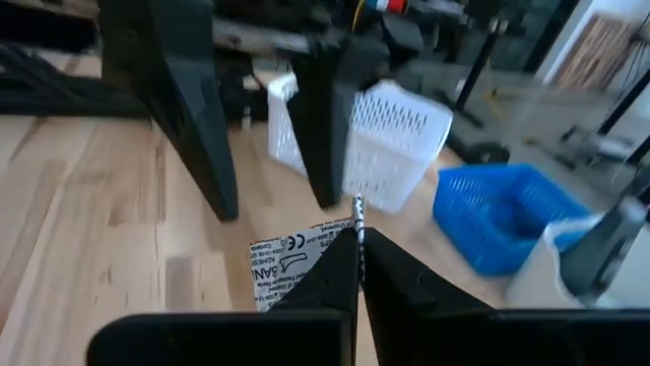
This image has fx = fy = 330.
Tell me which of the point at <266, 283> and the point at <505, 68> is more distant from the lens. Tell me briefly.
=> The point at <505, 68>, I'd say.
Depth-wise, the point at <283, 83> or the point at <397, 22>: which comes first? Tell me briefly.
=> The point at <397, 22>.
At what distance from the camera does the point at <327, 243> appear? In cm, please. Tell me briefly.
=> 12 cm, roughly.
